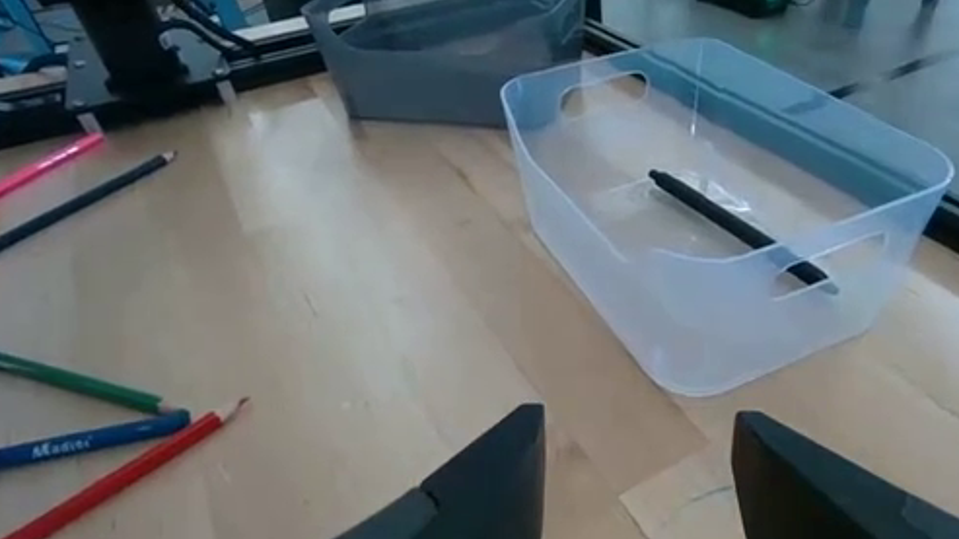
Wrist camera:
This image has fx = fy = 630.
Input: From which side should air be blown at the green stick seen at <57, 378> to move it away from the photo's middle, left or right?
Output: right
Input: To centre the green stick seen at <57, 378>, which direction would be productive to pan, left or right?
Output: left
